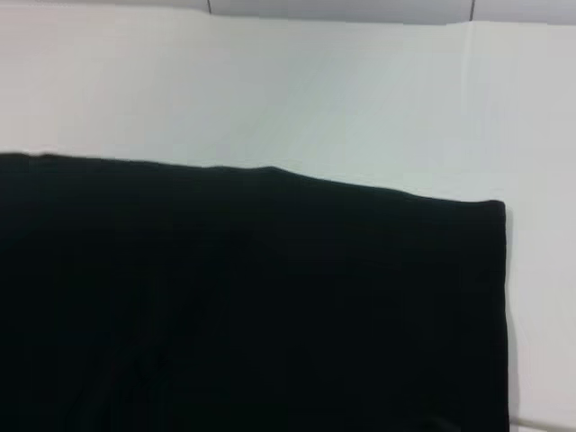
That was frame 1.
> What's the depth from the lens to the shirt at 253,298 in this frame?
36.9 centimeters
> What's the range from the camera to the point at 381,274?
37.9 centimeters
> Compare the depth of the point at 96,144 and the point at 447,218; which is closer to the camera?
the point at 447,218
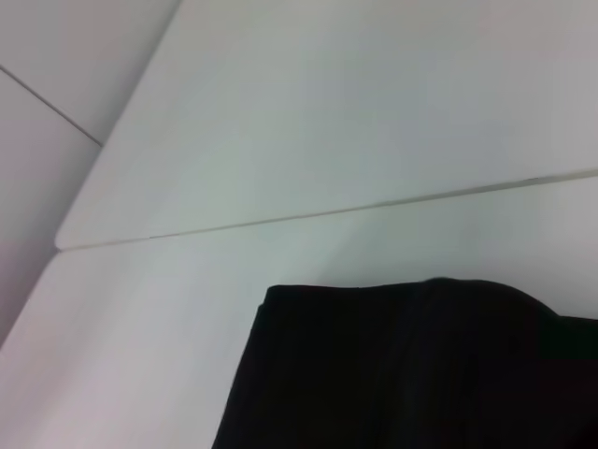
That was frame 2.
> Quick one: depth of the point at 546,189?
33.3 centimeters
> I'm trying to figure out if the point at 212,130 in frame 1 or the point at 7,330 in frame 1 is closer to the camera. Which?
the point at 7,330 in frame 1
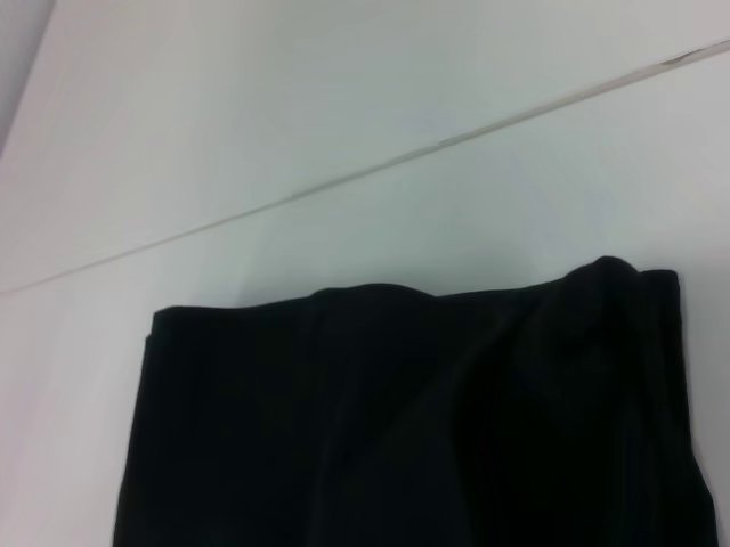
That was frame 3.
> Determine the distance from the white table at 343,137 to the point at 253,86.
12.5 centimeters
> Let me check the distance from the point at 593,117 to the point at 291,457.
19.6 centimeters
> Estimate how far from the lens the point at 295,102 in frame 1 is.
58.5 centimeters
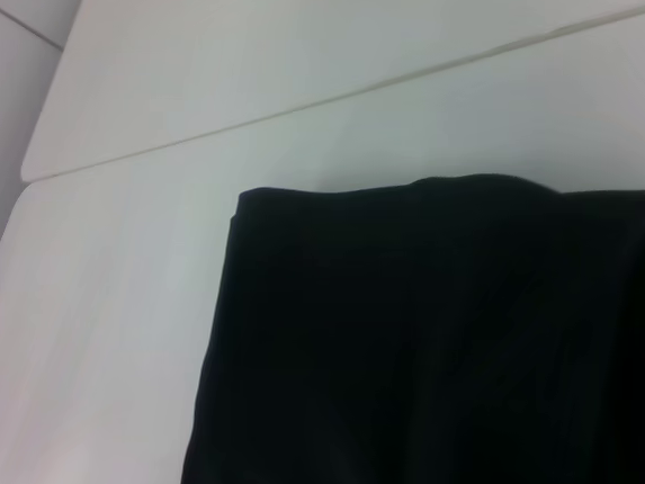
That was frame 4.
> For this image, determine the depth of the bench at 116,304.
50.7 centimeters
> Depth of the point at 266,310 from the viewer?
32.5 centimeters
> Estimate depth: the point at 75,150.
66.4 centimeters
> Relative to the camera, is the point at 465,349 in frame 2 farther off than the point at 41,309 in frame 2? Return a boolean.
false
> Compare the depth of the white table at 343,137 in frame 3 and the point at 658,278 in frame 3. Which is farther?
the white table at 343,137 in frame 3
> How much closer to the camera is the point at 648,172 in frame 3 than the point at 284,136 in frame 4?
16.9 centimeters
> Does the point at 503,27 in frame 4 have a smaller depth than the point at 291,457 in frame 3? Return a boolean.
false
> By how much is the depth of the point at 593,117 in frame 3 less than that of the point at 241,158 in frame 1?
20.0 centimeters
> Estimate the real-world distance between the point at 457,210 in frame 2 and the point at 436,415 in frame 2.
15.3 centimeters
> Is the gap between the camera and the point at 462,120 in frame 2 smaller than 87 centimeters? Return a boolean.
true
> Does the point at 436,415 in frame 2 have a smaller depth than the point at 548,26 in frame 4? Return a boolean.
true
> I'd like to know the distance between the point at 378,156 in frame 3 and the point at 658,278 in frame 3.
18.1 centimeters
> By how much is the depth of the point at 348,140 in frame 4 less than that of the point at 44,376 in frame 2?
15.1 centimeters
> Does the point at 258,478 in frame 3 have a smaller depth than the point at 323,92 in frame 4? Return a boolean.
true
